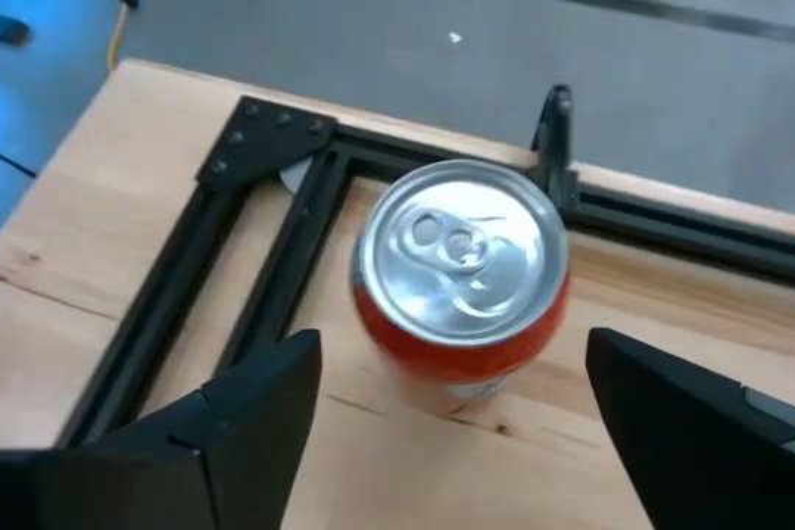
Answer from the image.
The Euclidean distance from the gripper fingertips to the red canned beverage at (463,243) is 3 cm.
